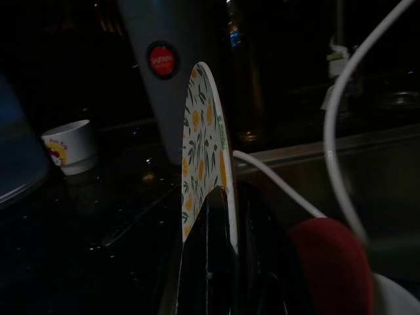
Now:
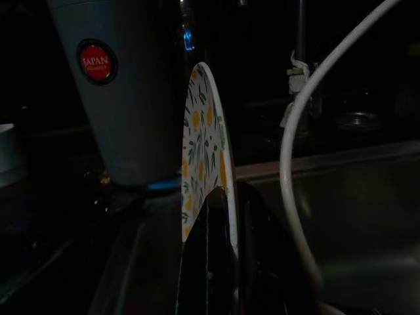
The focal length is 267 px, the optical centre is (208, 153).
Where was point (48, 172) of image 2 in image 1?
[117, 160]
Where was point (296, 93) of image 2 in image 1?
[336, 77]
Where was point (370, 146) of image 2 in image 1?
[414, 123]
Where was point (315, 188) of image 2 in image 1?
[358, 165]
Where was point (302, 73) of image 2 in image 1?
[341, 58]
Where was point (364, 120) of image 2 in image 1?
[408, 98]
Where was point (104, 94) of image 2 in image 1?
[168, 87]
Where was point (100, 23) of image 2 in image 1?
[165, 27]
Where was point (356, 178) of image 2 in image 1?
[400, 154]
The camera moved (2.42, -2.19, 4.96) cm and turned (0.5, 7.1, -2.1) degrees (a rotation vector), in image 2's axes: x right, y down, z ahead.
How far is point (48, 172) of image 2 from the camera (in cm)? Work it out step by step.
Match in image 1: (117, 160)
Lens distortion: small
With the camera's turn undone = (117, 160) rotated by (-0.5, -7.1, 2.1) degrees = (78, 159)
Shift in x = 78 - 48 = 30 px
Pixels from centre = 78 - 208 = -130 px
Depth = (focal length · move right - pixels from centre · move ahead) / shift = (267 · 2.42 - (-130) · 4.96) / 30 = (646.14 - (-644.8)) / 30 = 1290.94 / 30 = 43.0 cm
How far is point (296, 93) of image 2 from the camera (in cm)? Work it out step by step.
Match in image 1: (336, 77)
Lens distortion: small
With the camera's turn undone = (336, 77) rotated by (-0.5, -7.1, 2.1) degrees = (300, 87)
Shift in y = 87 - 93 = -6 px, too small to triangulate
Depth by eye ≈ 40.7 cm
